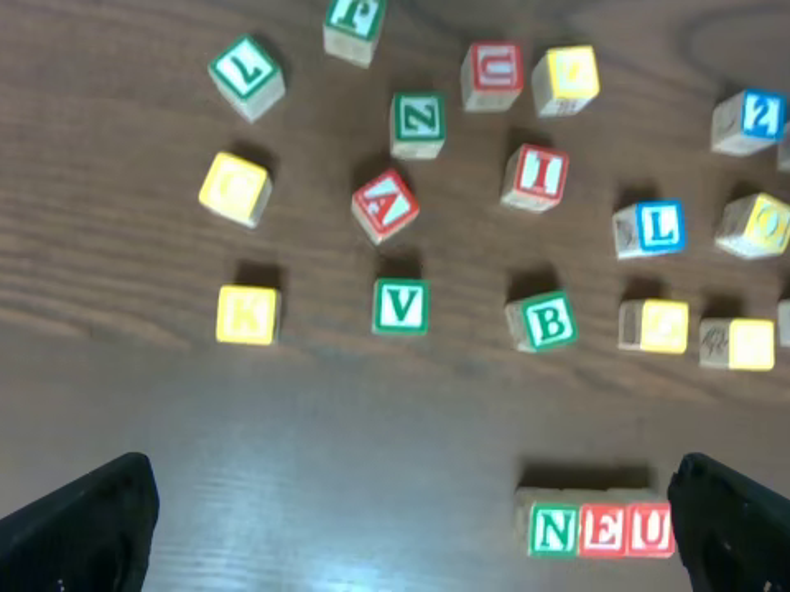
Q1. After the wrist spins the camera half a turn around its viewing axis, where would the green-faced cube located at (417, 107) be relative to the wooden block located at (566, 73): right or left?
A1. right

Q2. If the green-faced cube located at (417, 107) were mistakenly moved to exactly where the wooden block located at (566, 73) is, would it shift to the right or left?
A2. right

